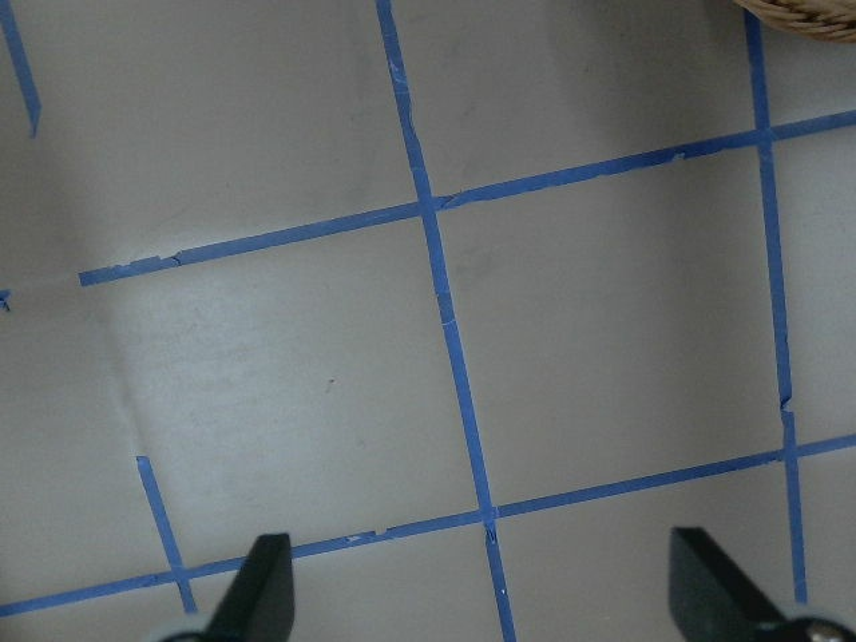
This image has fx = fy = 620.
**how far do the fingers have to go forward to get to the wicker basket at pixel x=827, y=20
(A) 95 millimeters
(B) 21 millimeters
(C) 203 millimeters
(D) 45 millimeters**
(C)

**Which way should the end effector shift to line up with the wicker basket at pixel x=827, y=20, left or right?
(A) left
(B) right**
(B)

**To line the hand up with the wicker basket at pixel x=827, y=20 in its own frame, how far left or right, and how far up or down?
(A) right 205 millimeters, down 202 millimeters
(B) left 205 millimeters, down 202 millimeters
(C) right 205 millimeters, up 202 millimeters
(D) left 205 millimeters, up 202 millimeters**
(C)

